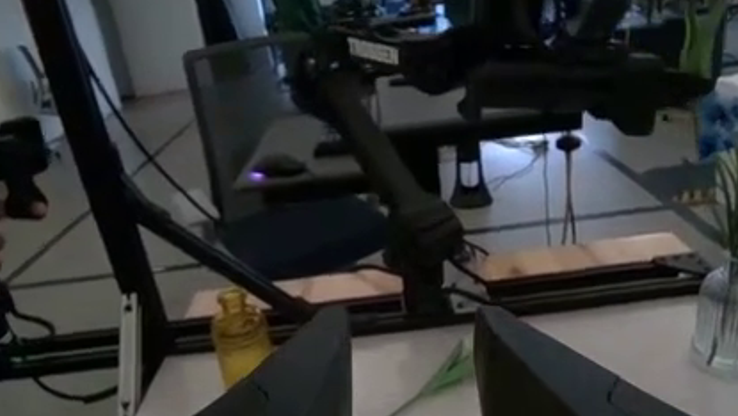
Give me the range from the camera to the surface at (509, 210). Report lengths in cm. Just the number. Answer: 308.4
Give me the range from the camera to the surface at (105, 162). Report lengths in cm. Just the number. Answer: 65.9
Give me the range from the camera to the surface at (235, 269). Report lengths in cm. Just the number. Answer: 71.1
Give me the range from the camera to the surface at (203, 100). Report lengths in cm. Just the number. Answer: 183.6
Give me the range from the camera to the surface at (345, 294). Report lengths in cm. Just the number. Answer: 84.4
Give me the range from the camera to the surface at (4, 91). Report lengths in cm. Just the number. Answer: 496.5
